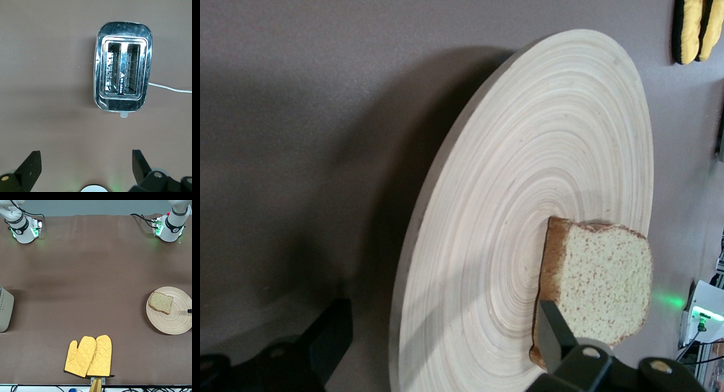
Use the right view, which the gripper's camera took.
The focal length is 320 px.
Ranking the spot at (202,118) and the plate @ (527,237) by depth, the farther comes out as the plate @ (527,237).
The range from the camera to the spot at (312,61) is 12.3 cm.
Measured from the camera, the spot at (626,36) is 33.3 cm away.
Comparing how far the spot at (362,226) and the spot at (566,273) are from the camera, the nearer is the spot at (362,226).
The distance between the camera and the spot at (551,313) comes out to 13.5 cm.
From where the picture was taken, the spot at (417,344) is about 13.8 cm away.
